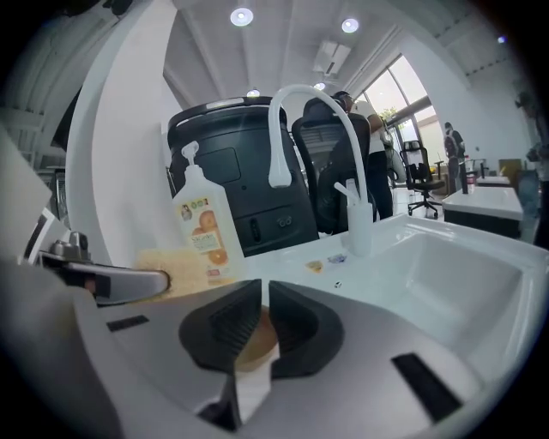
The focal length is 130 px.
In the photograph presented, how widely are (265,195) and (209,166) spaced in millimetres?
221

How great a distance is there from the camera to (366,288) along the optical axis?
0.230 metres

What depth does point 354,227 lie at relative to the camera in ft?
0.849

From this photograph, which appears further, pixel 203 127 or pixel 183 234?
pixel 203 127

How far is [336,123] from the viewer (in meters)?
0.568

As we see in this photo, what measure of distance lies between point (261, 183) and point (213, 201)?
0.866 feet

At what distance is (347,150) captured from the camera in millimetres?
620

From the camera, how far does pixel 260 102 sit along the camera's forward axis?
0.373 meters

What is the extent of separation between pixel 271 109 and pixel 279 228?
384 millimetres

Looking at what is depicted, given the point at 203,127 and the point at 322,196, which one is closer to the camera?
the point at 203,127

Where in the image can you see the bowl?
[249,347]

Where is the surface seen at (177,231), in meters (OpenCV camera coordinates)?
(-0.281, 0.037, 0.345)

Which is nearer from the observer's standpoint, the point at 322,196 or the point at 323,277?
the point at 323,277

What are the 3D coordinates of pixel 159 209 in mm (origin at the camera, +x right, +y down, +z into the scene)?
(-296, -25, 286)

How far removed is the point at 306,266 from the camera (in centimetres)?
27.9

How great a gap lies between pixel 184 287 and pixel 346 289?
0.293 metres

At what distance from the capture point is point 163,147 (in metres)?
0.324

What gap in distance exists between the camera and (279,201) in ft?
1.547
